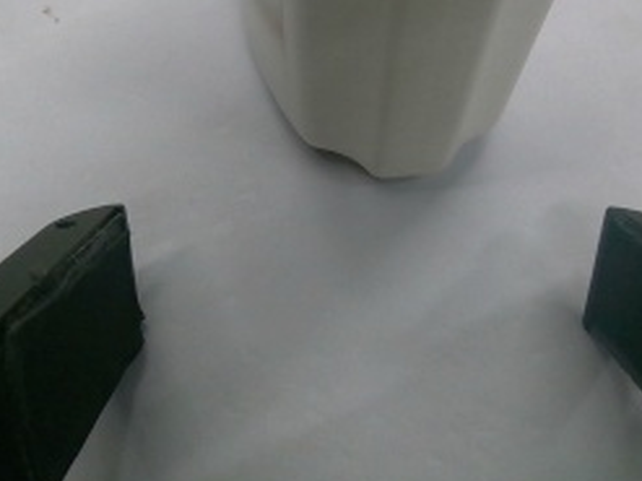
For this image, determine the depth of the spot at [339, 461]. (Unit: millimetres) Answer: 94 millimetres
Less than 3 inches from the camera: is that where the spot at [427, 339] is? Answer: Nope
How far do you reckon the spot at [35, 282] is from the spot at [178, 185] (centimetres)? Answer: 5.1 centimetres
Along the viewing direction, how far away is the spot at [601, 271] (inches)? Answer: 3.6 inches
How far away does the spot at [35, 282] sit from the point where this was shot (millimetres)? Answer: 67 millimetres
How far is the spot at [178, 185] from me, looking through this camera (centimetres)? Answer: 11.5 centimetres
